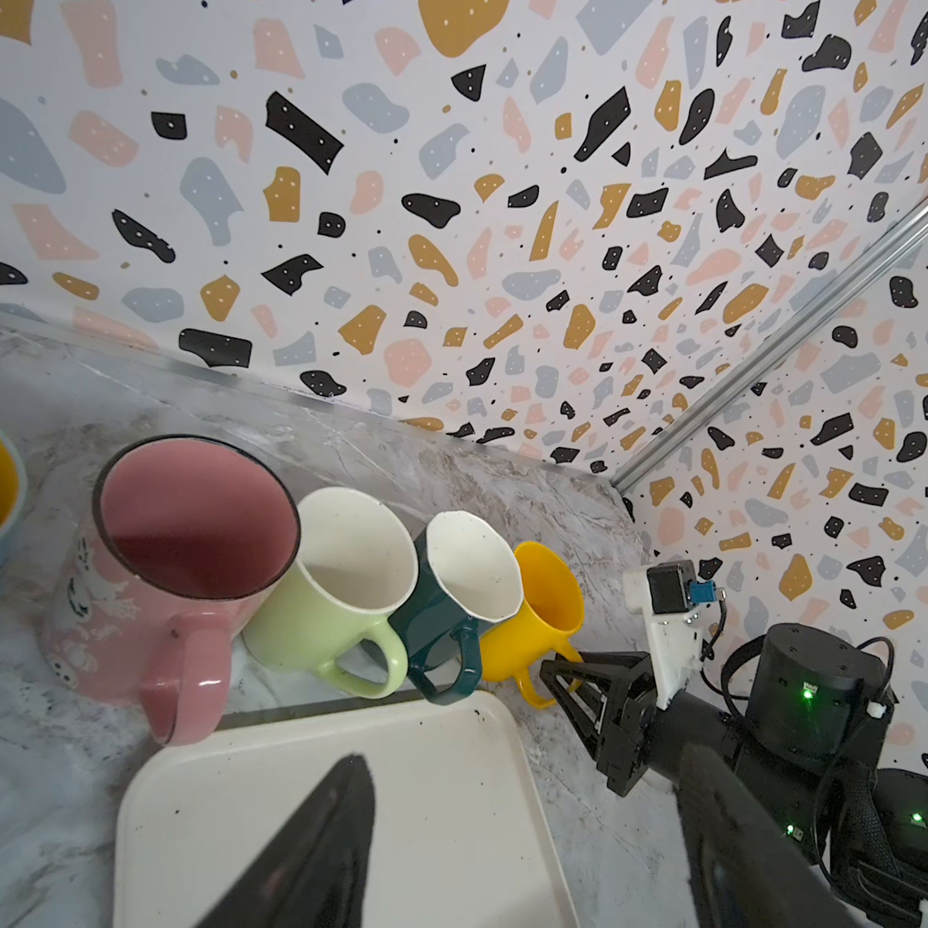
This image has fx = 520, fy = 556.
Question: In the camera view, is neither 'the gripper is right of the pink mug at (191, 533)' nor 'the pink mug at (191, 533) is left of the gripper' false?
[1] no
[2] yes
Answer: 2

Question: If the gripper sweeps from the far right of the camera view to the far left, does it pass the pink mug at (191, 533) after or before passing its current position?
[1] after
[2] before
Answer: 1

